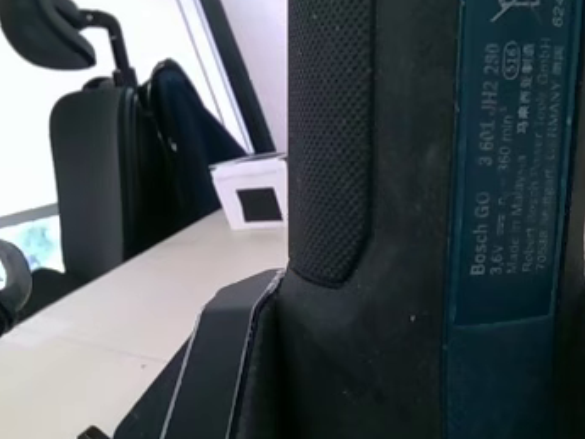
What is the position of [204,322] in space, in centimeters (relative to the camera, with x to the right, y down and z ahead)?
(-1.0, 1.2, 7.7)

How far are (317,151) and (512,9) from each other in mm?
24

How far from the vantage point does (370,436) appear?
72 millimetres

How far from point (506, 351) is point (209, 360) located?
0.032 m

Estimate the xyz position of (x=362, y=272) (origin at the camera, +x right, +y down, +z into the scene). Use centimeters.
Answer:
(0.7, 0.6, 6.9)

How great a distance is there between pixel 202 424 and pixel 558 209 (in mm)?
42

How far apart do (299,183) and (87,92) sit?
36.33 inches

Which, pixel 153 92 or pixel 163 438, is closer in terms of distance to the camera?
pixel 163 438

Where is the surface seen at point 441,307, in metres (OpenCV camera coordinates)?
(0.015, 0.009, 0.067)

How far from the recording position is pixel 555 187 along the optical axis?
0.217 feet

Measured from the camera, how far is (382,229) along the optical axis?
0.221 feet

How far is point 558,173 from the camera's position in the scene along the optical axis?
0.066 m

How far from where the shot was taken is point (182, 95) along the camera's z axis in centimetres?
95.8

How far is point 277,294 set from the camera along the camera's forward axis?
83mm

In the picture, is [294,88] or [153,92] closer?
[294,88]

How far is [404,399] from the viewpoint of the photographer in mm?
70

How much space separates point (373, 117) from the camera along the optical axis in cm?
6.6

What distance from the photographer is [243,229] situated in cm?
80.4
